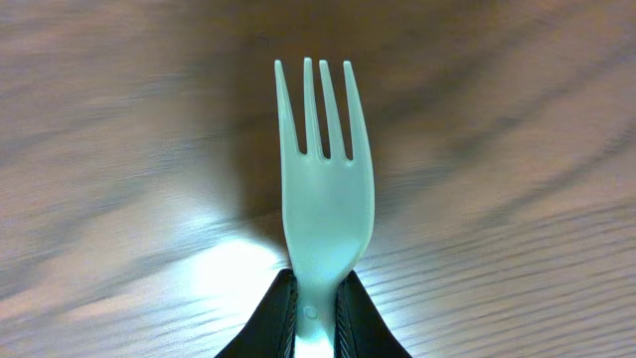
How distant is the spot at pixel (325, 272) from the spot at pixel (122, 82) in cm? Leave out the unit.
7.8

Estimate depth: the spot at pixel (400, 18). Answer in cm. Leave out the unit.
8.3

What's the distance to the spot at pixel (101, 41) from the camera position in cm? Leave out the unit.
8.6

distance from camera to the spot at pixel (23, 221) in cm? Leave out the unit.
10.3

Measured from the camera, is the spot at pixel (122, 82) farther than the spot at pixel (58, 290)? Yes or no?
No

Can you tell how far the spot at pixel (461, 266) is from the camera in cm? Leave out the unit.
10.7

